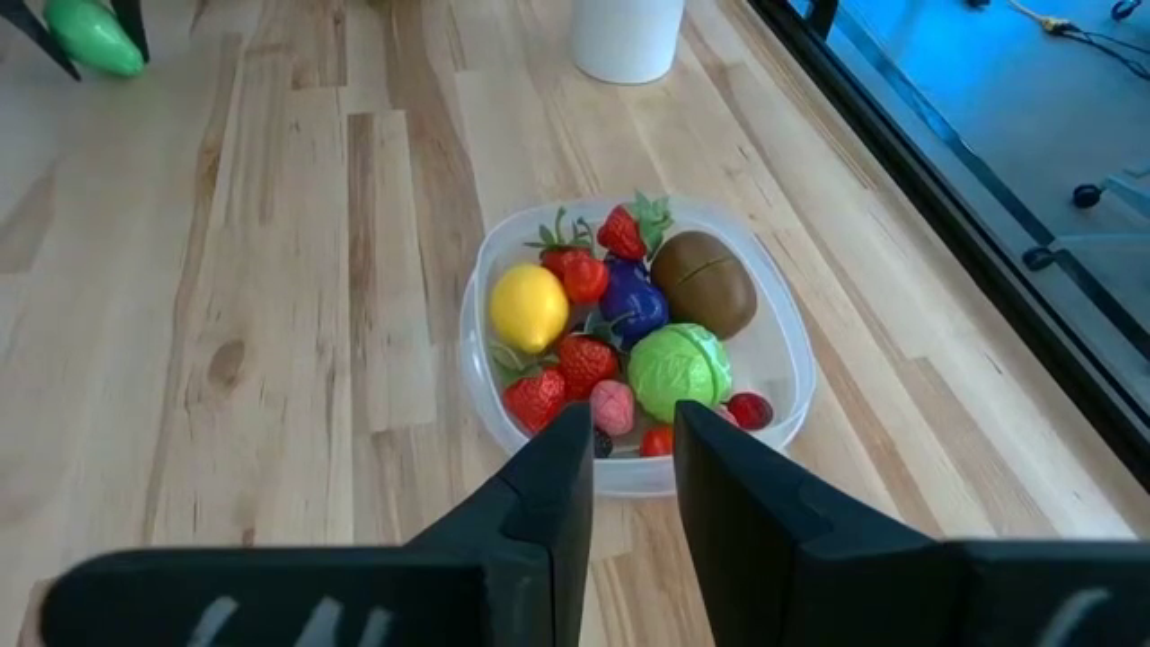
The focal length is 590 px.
Physically, the brown kiwi is about 64 mm in length.
Edge to edge, the brown kiwi spans 45 mm.
The yellow lemon at x=527, y=308 and the brown kiwi at x=707, y=284 are 96 mm apart.
